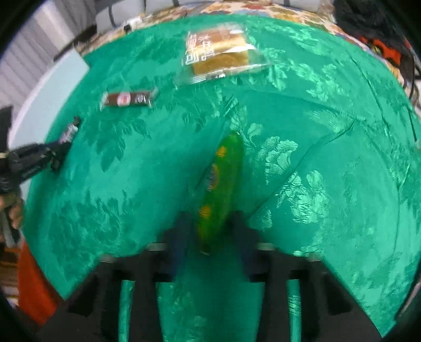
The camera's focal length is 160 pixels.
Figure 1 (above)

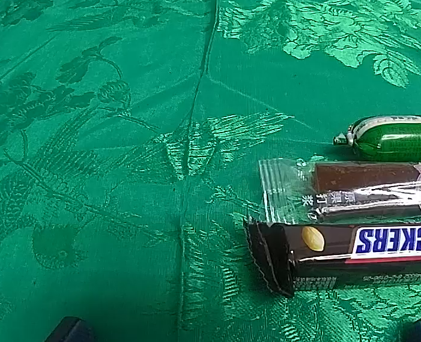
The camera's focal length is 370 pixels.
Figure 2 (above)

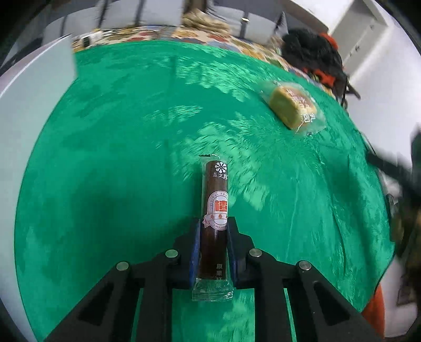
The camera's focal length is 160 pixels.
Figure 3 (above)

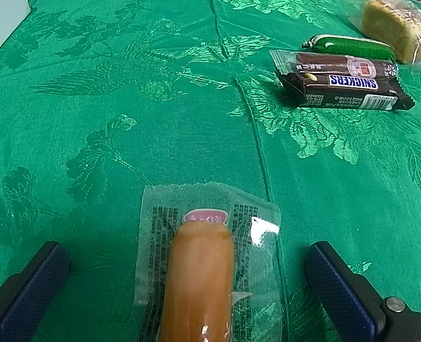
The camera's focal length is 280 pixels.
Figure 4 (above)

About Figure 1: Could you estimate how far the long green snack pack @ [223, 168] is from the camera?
11.8 centimetres
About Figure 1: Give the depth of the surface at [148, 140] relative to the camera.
16.6 centimetres
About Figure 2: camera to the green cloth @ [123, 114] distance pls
18.6 centimetres
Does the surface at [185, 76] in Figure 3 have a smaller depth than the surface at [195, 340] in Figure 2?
no
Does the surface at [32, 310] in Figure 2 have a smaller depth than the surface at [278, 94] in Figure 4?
yes
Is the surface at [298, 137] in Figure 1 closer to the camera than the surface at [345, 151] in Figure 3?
yes
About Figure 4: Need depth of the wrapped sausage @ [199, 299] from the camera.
8.2 centimetres
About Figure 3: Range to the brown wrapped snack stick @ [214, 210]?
11.7 centimetres
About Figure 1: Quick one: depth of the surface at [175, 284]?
11.5 centimetres
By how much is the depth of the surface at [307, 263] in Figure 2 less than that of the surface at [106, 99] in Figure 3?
7.2 centimetres
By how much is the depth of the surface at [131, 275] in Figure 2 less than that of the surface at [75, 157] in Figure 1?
6.3 centimetres
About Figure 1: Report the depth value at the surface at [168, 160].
15.3 centimetres
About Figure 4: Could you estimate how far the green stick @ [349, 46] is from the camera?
19.0 centimetres
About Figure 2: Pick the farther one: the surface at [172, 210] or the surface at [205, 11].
the surface at [205, 11]
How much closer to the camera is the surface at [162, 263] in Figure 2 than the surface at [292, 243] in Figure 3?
2.9 centimetres
